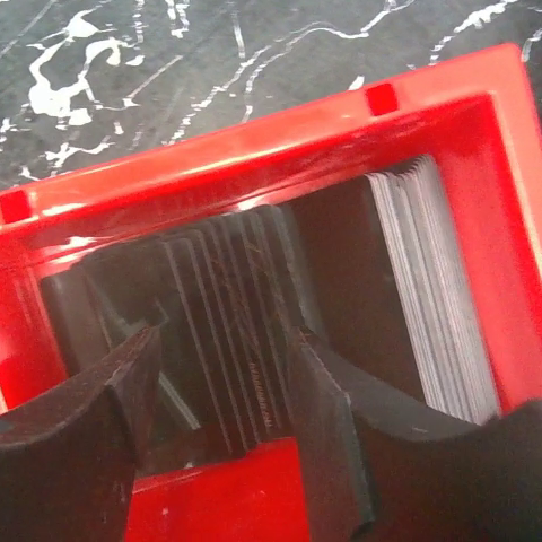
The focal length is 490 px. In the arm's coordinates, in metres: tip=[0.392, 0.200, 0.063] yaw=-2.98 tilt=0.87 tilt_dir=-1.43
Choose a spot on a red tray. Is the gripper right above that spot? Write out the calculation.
Red tray: pixel (452, 112)
Going straight down, the gripper lands at: (220, 326)
Gap right in the picture ≈ 0.058 m
Gap up in the picture ≈ 0.060 m
Picture right, in the arm's axes = (cos(yaw), sin(yaw)) = (cos(-2.98), sin(-2.98)) = (-0.987, -0.161)
Picture up, in the arm's axes = (-sin(yaw), cos(yaw)) = (0.161, -0.987)
Move = gap right × picture right + gap up × picture up = 0.058 × (-0.987, -0.161) + 0.060 × (0.161, -0.987) = (-0.048, -0.069) m
Target = tip + move = (0.392, 0.200) + (-0.048, -0.069) = (0.344, 0.131) m
Distance to move = √((-0.048)² + (-0.069)²) = 0.084 m
Lined up (within 0.02 m)? 0.084 ≥ 0.02, so no
